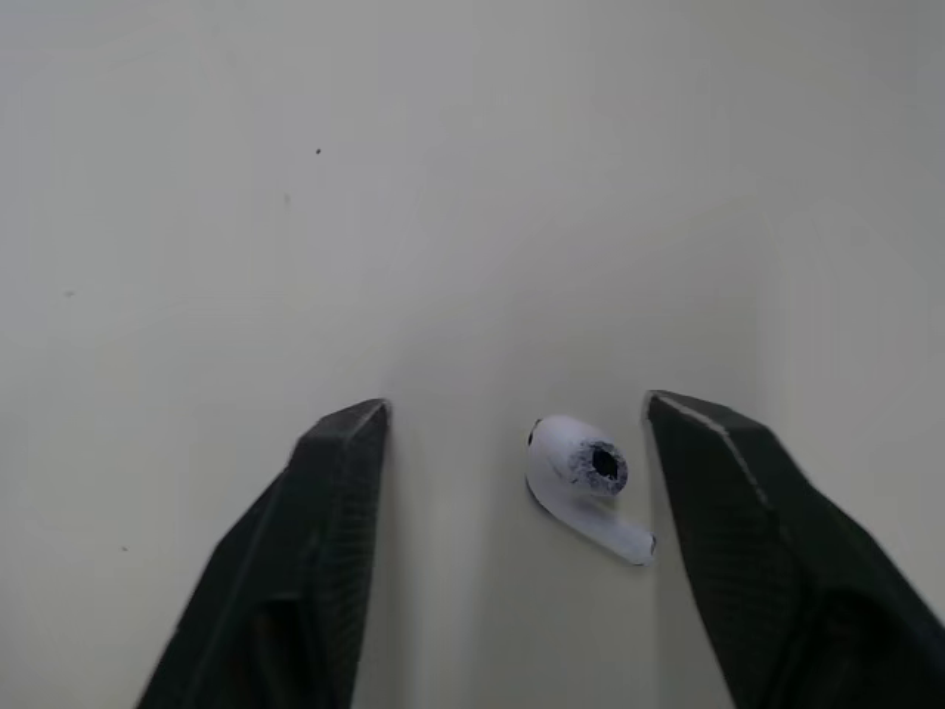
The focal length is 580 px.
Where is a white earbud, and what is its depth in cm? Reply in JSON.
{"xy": [579, 468], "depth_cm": 9.9}
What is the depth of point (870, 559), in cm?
6.4
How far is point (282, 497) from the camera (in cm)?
6.9
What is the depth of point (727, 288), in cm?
11.0
